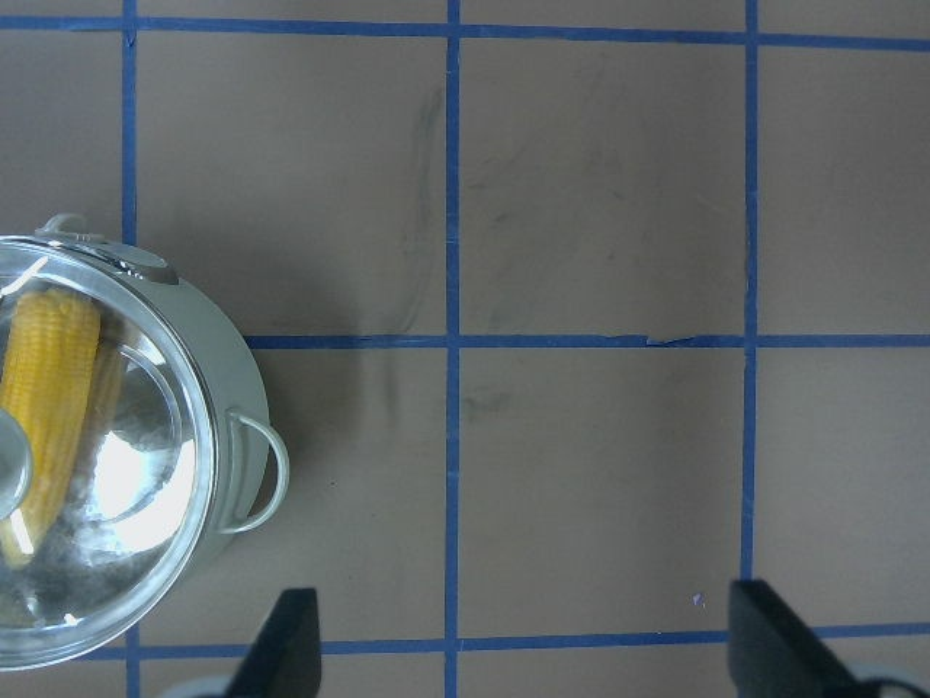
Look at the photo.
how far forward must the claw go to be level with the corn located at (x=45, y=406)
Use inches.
10.1
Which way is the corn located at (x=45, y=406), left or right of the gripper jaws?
left
